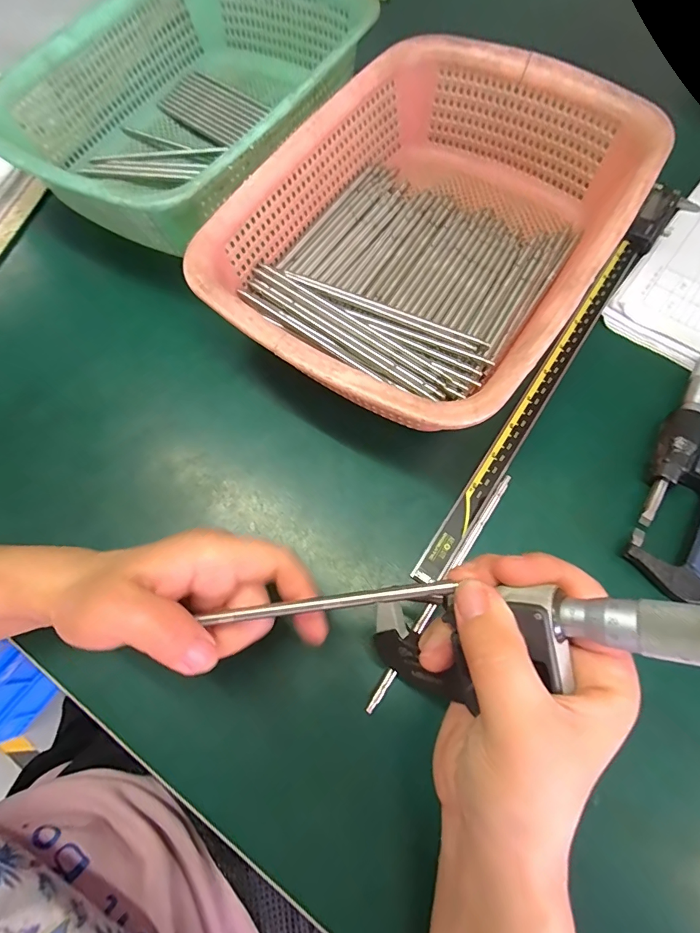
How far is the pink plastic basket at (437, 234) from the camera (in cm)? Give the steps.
Opposite edges: (536, 52), (320, 383)
Real size ≈ 28.0 cm
Apparent size = √((536 − 320)² + (383 − 52)²) = 395 px
Focal length ≈ 430 px
Distance from the camera = focal length × real size ÷ apparent size = 430 × 28.0 ÷ 395 = 30.5 cm
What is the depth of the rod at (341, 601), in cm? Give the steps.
Opposite edges: (195, 618), (453, 592)
Real size ≈ 11.1 cm
Apparent size = √((453 − 195)² + (618 − 592)²) = 259 px
Distance from the camera = focal length × real size ÷ apparent size = 430 × 11.1 ÷ 259 = 18.4 cm
